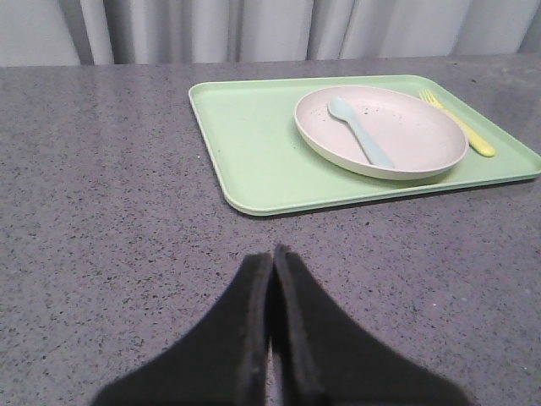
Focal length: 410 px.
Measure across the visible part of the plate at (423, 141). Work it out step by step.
True size ~ 19.3 cm
Edge pixels: (295, 114), (466, 152)
Apparent size = sqrt((466 - 295)**2 + (152 - 114)**2) = 175 px
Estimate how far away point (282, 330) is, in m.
0.089
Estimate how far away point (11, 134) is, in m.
0.441
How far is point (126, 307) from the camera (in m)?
0.290
